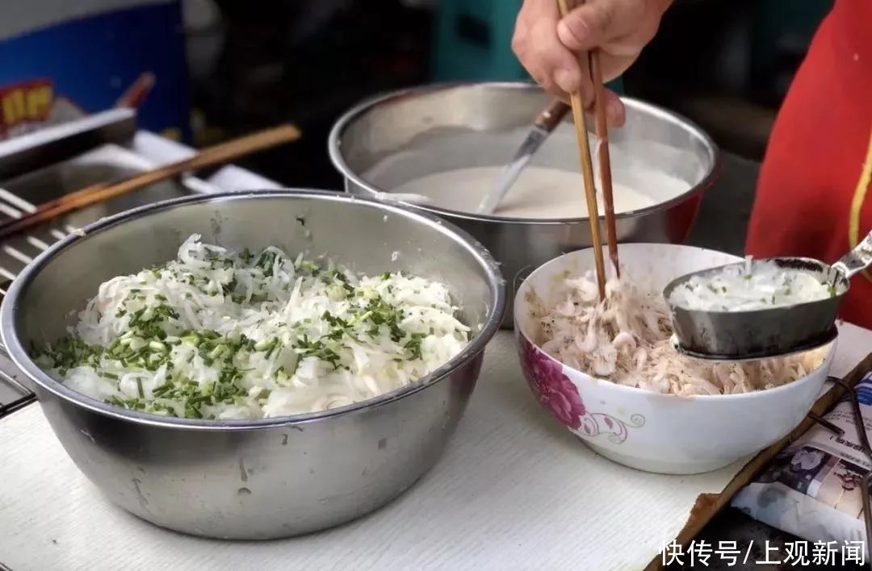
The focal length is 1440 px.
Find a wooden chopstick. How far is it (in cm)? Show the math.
Location: (603, 157)
Opposite edges: (595, 50), (618, 276)
Size in the image = √((618 - 595)² + (276 - 50)²) = 227 px
Actual size ≈ 16.3 cm
Distance = focal length × actual size / size in the image = 1440 × 16.3 / 227 = 103.4 cm
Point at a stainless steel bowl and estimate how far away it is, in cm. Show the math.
Location: (495, 138)
Opposite edges: (330, 135), (705, 187)
Size in the image = √((705 - 330)² + (187 - 135)²) = 379 px
Actual size ≈ 34.3 cm
Distance = focal length × actual size / size in the image = 1440 × 34.3 / 379 = 130.3 cm
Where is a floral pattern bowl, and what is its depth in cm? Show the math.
Location: (647, 410)
Opposite edges: (514, 309), (773, 442)
Size in the image = √((773 - 514)² + (442 - 309)²) = 291 px
Actual size ≈ 19.2 cm
Distance = focal length × actual size / size in the image = 1440 × 19.2 / 291 = 95.0 cm
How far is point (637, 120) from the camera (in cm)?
131.0
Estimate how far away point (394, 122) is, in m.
1.316
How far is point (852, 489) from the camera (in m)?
0.952
